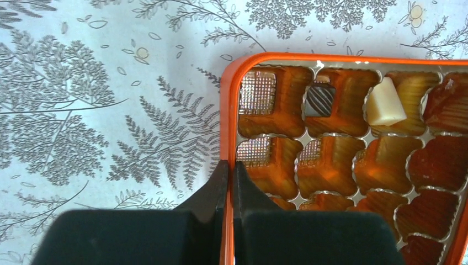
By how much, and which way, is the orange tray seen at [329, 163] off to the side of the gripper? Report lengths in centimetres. 7.8 centimetres right
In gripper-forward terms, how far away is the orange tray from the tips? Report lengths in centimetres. About 2.4 centimetres
